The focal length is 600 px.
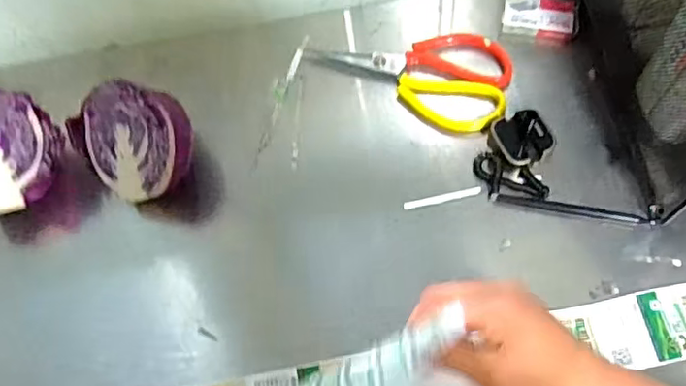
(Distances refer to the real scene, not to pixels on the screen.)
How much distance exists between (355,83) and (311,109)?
46 millimetres

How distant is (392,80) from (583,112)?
0.178 m

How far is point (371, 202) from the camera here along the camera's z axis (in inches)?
20.33

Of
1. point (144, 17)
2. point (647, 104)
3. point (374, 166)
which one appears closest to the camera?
point (647, 104)

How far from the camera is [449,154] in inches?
20.55

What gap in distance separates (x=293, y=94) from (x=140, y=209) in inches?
6.58

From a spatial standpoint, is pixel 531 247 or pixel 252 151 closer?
pixel 531 247

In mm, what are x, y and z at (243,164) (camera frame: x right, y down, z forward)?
(-83, -25, 544)

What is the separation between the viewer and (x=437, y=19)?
0.630m

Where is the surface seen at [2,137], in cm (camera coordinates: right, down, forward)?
(-26.0, -4.3, 51.6)

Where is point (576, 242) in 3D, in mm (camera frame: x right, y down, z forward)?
(197, 41, 479)

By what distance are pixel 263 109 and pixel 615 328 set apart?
0.359 metres

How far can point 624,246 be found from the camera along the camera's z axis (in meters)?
0.474

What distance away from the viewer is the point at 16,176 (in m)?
0.511

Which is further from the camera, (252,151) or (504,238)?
(252,151)

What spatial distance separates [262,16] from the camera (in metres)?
0.590

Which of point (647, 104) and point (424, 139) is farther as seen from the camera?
point (424, 139)

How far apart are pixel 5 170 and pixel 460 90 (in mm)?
375

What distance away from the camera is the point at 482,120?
0.530 metres

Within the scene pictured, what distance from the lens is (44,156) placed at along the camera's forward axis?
517 millimetres

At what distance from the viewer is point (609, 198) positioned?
49.0 centimetres

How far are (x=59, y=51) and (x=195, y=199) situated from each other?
0.680 ft

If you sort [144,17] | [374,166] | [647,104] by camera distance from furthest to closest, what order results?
[144,17]
[374,166]
[647,104]
